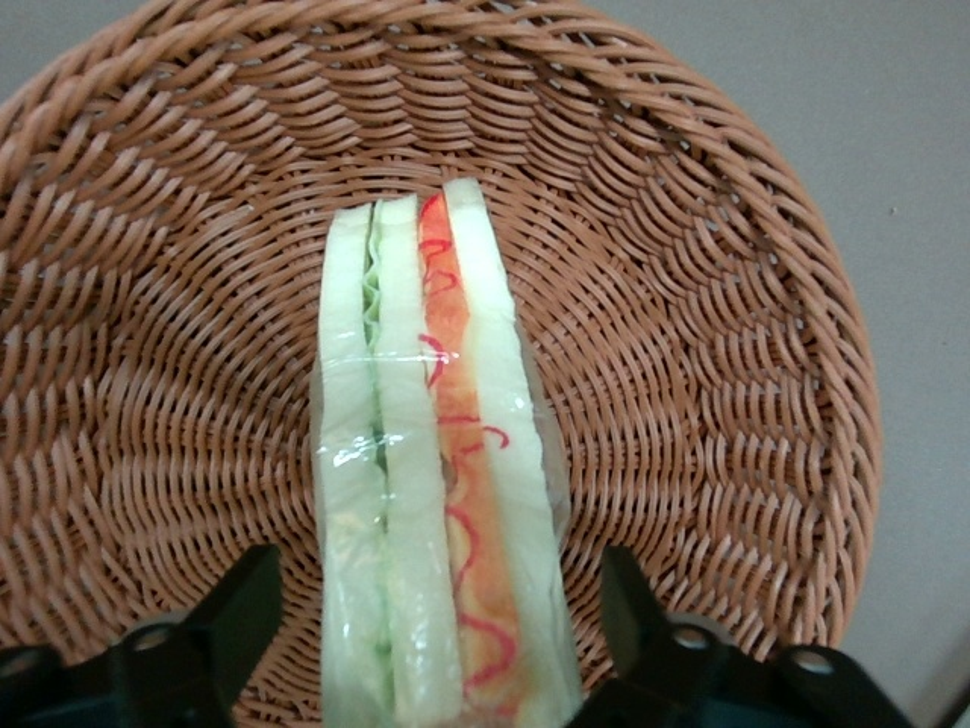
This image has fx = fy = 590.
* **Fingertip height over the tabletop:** 7 cm.
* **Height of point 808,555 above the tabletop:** 5 cm.
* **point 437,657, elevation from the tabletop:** 12 cm.
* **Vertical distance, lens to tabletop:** 22 cm.
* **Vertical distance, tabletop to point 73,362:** 2 cm.
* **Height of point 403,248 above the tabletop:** 6 cm.
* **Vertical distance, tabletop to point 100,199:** 4 cm.
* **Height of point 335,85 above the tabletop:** 4 cm.
